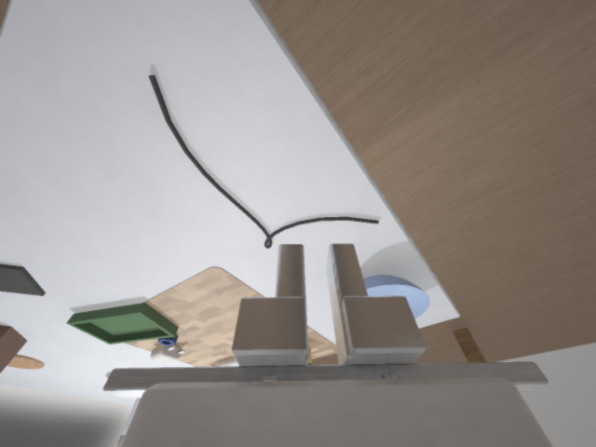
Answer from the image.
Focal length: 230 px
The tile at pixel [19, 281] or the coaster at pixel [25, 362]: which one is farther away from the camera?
The coaster.
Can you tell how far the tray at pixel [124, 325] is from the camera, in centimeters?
About 37.6 cm.
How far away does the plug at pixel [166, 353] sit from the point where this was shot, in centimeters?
About 41.5 cm.
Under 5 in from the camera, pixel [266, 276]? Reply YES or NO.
NO.
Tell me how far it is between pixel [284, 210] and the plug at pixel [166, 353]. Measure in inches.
About 15.2 in.
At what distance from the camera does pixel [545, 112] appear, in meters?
About 1.053 m.
